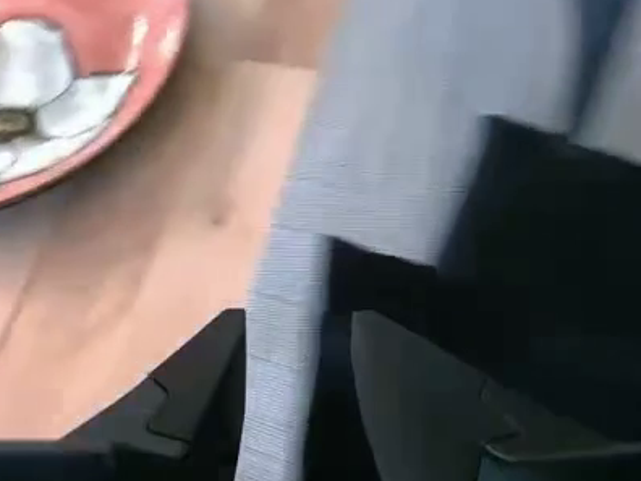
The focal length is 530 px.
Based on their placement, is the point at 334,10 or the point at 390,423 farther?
the point at 334,10

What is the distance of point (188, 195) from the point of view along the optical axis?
0.733 feet

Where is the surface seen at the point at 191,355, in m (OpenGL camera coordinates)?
(-0.020, -0.018, -0.080)

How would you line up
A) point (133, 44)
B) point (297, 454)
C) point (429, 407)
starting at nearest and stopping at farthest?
point (429, 407), point (297, 454), point (133, 44)

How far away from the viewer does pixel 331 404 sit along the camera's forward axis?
188mm

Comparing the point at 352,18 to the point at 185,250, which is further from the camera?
the point at 352,18

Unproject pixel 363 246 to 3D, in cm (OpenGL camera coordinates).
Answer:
(1.6, -0.3, -21.7)

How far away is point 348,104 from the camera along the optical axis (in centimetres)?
25.0

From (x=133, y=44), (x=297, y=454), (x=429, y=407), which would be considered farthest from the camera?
(x=133, y=44)

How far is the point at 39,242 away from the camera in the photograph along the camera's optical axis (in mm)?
209

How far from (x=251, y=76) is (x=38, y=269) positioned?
0.134 m

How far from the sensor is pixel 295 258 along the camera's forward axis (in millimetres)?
213

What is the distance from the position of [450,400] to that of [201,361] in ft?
0.116

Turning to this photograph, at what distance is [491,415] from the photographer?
0.218 ft

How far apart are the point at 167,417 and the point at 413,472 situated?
0.124 feet

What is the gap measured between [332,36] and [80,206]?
0.151 metres

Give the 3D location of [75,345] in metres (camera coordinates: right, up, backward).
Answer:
(-0.095, -0.041, -0.191)

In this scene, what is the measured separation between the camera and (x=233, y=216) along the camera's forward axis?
22.0cm

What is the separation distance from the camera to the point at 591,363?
19.5 centimetres

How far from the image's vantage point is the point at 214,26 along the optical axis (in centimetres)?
27.0

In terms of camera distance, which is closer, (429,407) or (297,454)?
(429,407)

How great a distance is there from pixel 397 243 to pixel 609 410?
0.091 m

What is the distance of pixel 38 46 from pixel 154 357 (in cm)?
17.2
